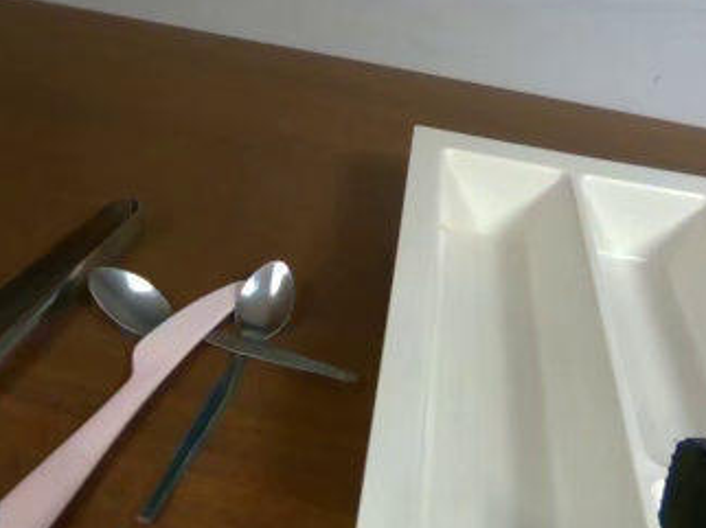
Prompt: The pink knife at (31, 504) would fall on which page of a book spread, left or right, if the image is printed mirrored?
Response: right

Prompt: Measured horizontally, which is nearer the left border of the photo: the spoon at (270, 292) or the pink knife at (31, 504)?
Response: the pink knife

